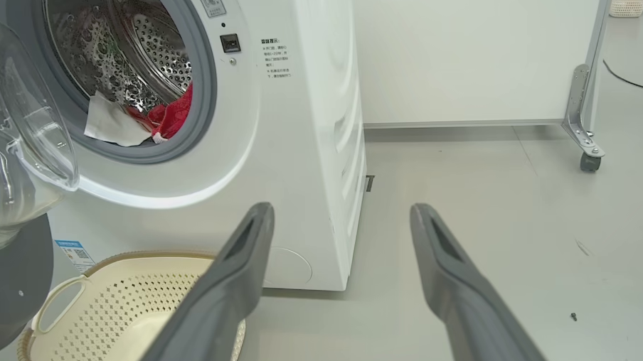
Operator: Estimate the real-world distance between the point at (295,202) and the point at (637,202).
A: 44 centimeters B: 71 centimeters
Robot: B
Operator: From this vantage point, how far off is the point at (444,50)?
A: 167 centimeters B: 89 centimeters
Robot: B
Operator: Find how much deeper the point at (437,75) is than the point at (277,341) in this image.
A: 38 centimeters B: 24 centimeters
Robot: A
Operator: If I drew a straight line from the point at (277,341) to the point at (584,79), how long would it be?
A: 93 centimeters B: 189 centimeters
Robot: A
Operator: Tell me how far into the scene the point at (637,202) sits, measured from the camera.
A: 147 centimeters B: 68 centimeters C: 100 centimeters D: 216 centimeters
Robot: B
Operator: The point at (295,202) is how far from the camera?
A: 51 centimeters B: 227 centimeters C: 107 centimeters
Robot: A
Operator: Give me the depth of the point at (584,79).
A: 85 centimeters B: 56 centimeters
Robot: A
